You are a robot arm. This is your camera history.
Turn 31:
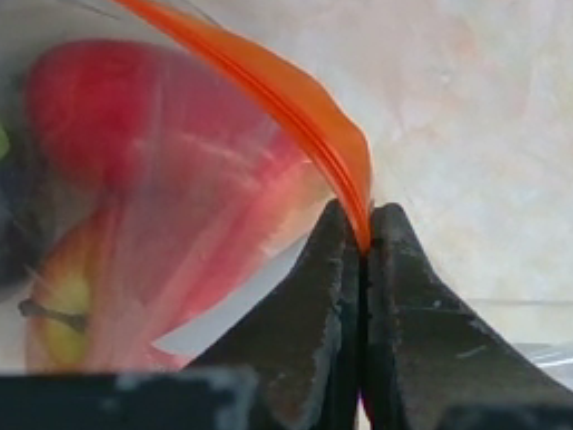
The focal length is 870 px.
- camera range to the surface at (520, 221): 16.1 inches
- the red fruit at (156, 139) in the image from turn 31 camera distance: 11.2 inches
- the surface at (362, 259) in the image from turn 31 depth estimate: 4.7 inches
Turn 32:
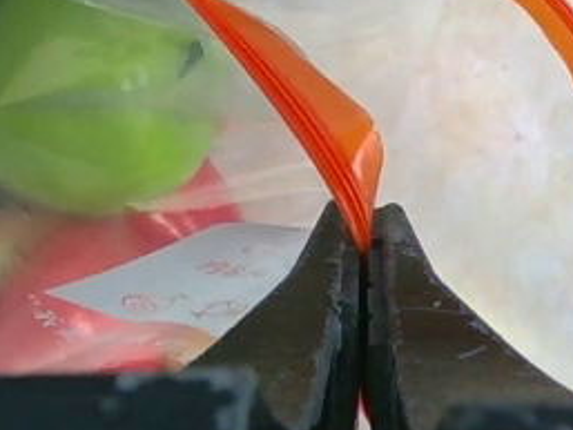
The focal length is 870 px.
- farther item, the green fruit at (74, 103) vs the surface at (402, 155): The surface at (402, 155)
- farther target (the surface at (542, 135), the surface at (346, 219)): The surface at (542, 135)
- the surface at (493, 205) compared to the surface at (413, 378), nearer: The surface at (413, 378)
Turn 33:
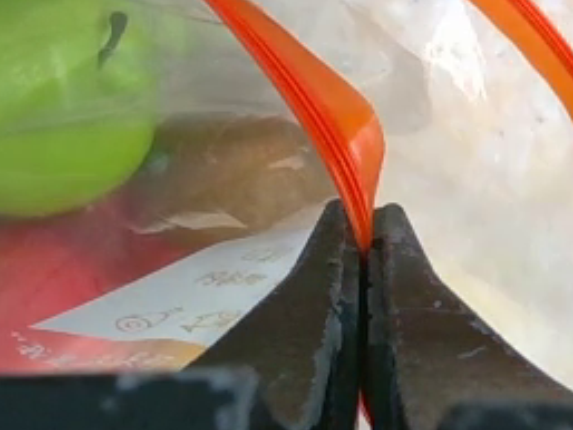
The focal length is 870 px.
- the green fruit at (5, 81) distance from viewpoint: 8.7 inches
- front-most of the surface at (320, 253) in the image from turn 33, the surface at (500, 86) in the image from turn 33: The surface at (320, 253) in the image from turn 33
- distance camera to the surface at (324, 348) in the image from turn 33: 3.5 inches
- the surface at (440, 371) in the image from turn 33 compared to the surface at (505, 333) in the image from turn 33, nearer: The surface at (440, 371) in the image from turn 33
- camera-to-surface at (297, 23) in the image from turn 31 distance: 14.8 inches
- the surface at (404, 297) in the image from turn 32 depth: 4.0 inches
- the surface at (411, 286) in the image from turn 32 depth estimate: 4.2 inches
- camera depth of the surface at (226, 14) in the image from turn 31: 14.4 inches
